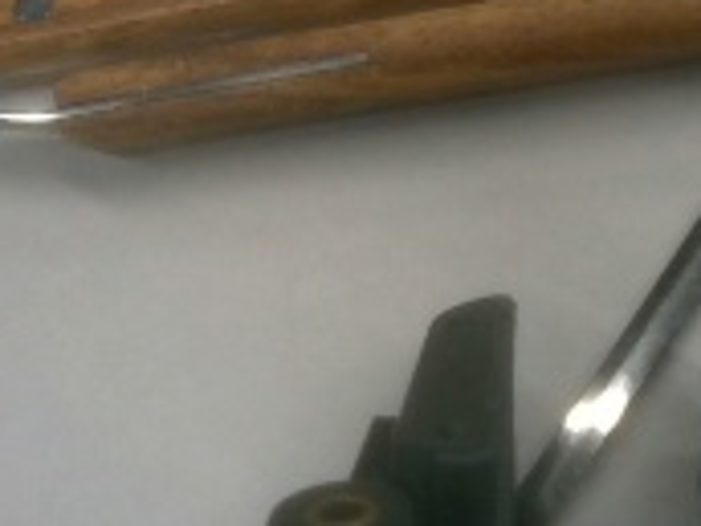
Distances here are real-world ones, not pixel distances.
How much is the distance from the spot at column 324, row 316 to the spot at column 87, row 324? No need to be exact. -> 0.03 m.
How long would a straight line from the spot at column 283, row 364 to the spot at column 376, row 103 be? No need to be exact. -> 0.04 m.
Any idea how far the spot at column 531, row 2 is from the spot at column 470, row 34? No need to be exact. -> 0.01 m.
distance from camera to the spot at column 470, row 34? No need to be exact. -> 0.12 m.
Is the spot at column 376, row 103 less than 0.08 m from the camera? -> No.
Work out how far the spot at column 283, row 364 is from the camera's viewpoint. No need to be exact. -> 0.12 m.
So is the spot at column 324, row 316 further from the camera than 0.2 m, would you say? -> No.
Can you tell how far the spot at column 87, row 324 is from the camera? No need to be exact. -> 0.13 m.
